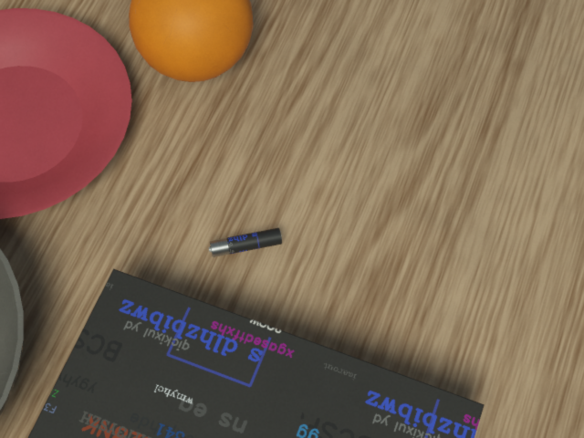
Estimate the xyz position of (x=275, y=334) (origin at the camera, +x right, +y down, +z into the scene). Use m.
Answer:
(-0.009, 0.063, 0.530)

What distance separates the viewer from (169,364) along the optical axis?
0.522 m

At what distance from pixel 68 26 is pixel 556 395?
39.4 centimetres

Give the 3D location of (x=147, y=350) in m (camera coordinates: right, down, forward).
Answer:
(-0.079, 0.072, 0.526)

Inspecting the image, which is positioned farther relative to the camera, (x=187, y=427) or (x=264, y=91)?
(x=264, y=91)

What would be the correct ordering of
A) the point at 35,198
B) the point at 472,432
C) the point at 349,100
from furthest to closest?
the point at 349,100 → the point at 35,198 → the point at 472,432

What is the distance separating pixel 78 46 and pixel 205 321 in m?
0.231

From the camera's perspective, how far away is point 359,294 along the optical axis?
1.935 feet

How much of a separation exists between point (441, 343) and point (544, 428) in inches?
2.97

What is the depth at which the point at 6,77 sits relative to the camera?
2.146 feet

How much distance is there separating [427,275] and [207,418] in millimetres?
170

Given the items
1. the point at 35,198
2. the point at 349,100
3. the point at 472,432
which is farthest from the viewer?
the point at 349,100

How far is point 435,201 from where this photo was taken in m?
0.618

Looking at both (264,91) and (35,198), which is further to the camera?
(264,91)

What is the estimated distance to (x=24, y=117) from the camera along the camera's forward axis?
64.0cm

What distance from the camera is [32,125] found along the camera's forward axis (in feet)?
2.091

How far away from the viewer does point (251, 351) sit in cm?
52.6

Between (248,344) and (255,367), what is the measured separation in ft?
0.044

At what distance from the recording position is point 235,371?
1.708 feet

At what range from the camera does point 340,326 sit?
58.1 centimetres

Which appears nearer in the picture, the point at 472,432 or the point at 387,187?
the point at 472,432

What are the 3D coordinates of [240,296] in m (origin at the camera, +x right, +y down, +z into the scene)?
(-0.031, 0.047, 0.589)

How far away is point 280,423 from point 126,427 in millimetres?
81
